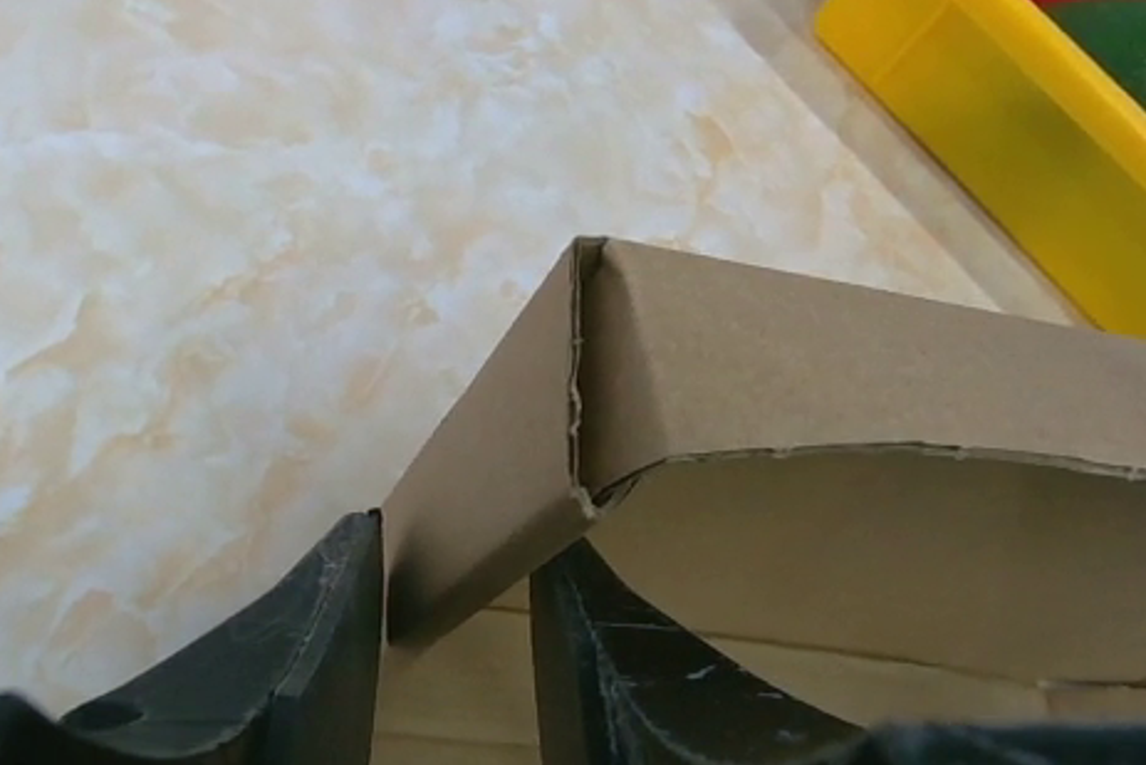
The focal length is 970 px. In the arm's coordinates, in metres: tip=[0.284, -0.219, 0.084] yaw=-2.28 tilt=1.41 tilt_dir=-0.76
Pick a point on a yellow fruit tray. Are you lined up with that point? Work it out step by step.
Yellow fruit tray: at (1035, 129)
Spot straight below the gripper: (451, 534)
Error right in the image ≈ 0.212 m
Error up in the image ≈ 0.183 m
Image right, in the arm's axes = (cos(yaw), sin(yaw)) = (cos(-2.28), sin(-2.28)) = (-0.651, -0.759)
Image up, in the arm's axes = (-sin(yaw), cos(yaw)) = (0.759, -0.651)
Move = error right · image right + error up · image up = 0.212 · (-0.651, -0.759) + 0.183 · (0.759, -0.651) = (0.001, -0.280) m
New position = tip + move = (0.284, -0.219) + (0.001, -0.280) = (0.285, -0.499) m
Length of the move = √(0.001² + (-0.280)²) = 0.280 m
Lined up (within 0.02 m)? 0.280 ≥ 0.02, so no
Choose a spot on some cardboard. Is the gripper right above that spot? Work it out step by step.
Cardboard: at (847, 533)
Spot straight below the gripper: (451, 534)
Error right in the image ≈ 0.079 m
Error up in the image ≈ 0.012 m
Image right, in the arm's axes = (cos(yaw), sin(yaw)) = (cos(-2.28), sin(-2.28)) = (-0.651, -0.759)
Image up, in the arm's axes = (-sin(yaw), cos(yaw)) = (0.759, -0.651)
Move = error right · image right + error up · image up = 0.079 · (-0.651, -0.759) + 0.012 · (0.759, -0.651) = (-0.042, -0.068) m
New position = tip + move = (0.284, -0.219) + (-0.042, -0.068) = (0.242, -0.287) m
Length of the move = √((-0.042)² + (-0.068)²) = 0.080 m
Lined up (within 0.02 m)? 0.080 ≥ 0.02, so no
